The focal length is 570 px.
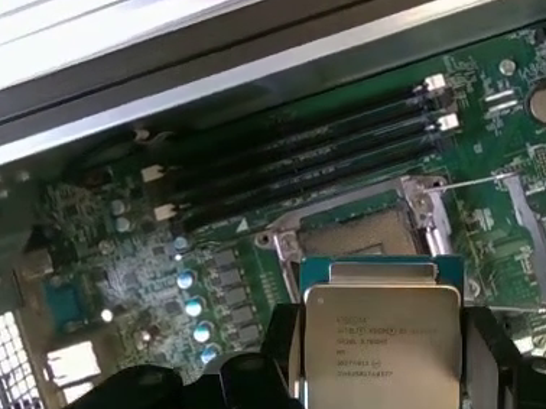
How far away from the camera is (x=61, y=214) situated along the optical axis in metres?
0.318

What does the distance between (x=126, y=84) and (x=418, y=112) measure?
0.171 metres

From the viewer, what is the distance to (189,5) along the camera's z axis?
1.057 feet

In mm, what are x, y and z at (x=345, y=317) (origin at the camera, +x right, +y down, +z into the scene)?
(18, 27, 138)

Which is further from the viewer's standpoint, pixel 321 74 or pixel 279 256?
pixel 279 256

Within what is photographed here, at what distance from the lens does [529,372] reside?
9.9 cm

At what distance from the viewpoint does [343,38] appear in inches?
5.49

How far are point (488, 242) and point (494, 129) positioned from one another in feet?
0.190

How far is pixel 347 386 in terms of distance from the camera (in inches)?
5.42

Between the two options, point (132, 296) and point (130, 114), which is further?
point (132, 296)

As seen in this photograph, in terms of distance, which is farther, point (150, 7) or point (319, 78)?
point (150, 7)

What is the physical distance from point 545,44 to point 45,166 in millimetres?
245

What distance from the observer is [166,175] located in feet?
0.975

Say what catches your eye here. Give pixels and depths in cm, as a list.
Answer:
- cpu cover (532, 239): 27.5 cm

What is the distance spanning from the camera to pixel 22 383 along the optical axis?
27.9 centimetres

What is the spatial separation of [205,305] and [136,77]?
0.182m

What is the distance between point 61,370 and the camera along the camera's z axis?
29.3 cm

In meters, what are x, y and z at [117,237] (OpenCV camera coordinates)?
(-0.082, 0.017, 0.315)
